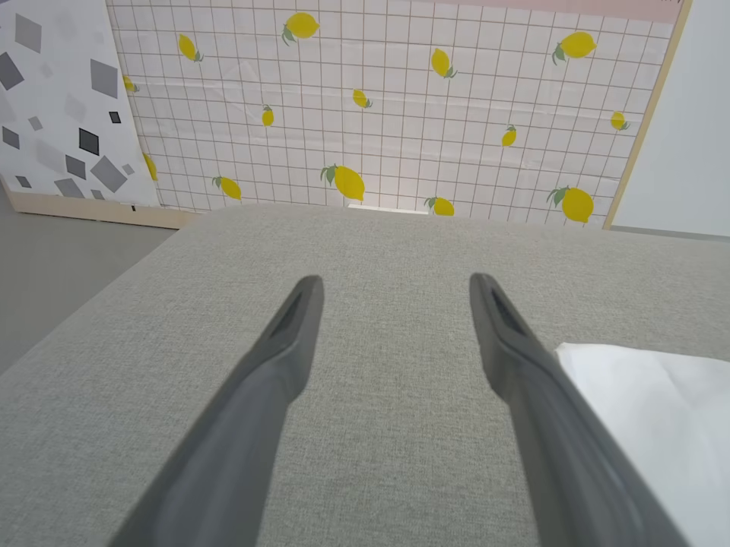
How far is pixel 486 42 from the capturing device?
2.435 feet

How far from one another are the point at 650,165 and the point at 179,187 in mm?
1317

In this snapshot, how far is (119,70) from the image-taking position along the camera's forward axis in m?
0.89

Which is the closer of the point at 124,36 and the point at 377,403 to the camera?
the point at 377,403

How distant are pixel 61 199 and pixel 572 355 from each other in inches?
56.62

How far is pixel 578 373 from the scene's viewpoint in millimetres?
220

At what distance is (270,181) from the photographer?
3.284 ft

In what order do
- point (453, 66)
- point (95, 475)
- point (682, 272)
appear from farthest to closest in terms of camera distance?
point (453, 66), point (682, 272), point (95, 475)

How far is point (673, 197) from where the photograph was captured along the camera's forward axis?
1.00 metres

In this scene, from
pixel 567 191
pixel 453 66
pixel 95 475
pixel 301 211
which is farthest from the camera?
pixel 567 191

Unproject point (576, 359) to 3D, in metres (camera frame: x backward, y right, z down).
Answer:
(-0.229, 0.134, 0.055)

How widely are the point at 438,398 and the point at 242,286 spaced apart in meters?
0.19

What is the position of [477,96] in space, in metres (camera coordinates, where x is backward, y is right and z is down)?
(-0.802, 0.254, -0.398)

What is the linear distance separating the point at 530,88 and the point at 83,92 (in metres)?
1.09

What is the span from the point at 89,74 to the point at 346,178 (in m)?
0.68

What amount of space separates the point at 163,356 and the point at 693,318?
0.41 meters

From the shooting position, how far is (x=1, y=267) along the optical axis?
0.99m

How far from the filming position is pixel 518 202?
0.92 metres

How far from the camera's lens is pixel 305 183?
3.238 feet

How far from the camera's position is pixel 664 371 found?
8.44 inches

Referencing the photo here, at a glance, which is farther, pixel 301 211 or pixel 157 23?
pixel 157 23

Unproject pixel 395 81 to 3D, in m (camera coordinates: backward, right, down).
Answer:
(-0.812, 0.070, -0.433)

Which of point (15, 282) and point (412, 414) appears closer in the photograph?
point (412, 414)
